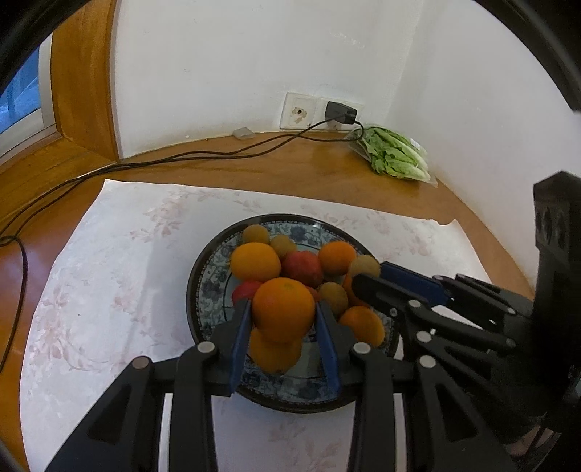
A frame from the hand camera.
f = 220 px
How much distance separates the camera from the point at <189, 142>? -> The distance between the lens and the point at <189, 142> is 14 in.
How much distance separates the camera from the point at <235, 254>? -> The distance between the lens and the point at <235, 254> is 6 in.
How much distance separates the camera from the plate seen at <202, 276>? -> The distance between the lens and the plate seen at <202, 276> is 6 in.
